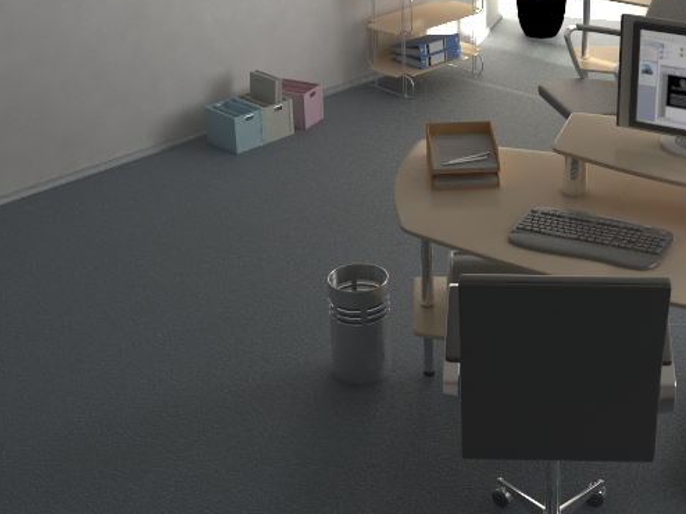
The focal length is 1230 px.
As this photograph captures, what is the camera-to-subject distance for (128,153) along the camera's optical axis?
20.6ft

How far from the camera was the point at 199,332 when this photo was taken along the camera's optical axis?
15.5ft

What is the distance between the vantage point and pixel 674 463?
385 centimetres

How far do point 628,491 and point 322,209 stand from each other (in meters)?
2.32

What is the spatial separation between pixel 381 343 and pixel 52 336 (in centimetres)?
129

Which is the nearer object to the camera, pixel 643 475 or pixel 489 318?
pixel 489 318

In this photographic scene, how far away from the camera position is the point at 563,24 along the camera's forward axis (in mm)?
8050

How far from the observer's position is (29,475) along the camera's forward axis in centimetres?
402

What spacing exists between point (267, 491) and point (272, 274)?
55.1 inches

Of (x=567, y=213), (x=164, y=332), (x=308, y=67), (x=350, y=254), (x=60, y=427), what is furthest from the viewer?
(x=308, y=67)

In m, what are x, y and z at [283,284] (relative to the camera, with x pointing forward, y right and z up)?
(5.04, -0.23, -0.11)

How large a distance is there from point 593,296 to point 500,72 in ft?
15.1

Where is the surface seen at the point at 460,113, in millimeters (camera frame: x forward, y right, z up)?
(6654, 636, 781)

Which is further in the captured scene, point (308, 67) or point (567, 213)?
point (308, 67)

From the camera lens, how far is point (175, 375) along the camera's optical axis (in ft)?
14.7

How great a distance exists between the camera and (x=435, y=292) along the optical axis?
14.2ft

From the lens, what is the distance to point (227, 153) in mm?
6288

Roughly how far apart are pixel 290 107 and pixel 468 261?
246cm

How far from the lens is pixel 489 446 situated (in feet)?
10.2

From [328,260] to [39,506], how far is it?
5.63 ft

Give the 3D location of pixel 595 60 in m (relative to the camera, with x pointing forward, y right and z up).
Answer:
(6.50, 1.36, 1.06)

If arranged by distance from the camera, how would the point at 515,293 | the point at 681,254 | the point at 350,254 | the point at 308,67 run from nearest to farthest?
the point at 515,293
the point at 681,254
the point at 350,254
the point at 308,67
